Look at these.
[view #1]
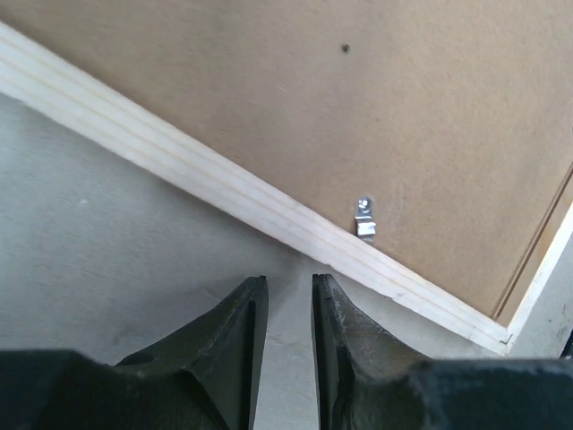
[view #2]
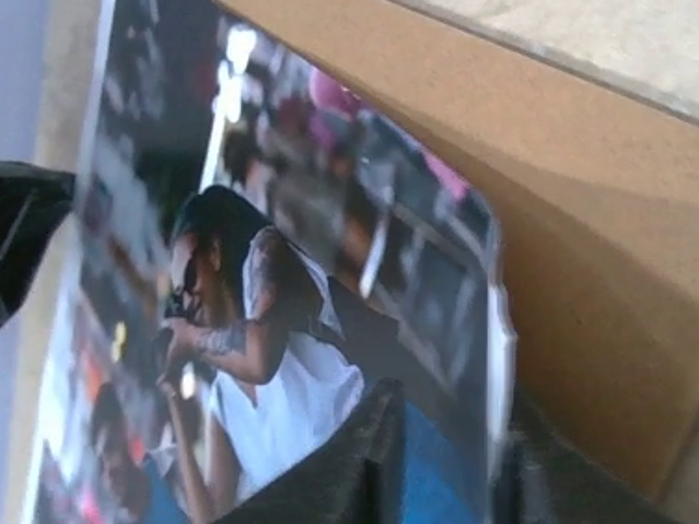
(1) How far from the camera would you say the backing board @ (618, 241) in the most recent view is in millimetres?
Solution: 136 millimeters
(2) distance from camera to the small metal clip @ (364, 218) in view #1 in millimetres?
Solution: 157 millimeters
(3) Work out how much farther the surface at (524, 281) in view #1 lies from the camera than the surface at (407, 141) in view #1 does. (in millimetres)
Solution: 47 millimeters
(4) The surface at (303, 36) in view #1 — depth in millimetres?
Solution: 132 millimeters
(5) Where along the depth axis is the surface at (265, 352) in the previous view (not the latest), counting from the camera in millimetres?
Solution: 159 millimeters
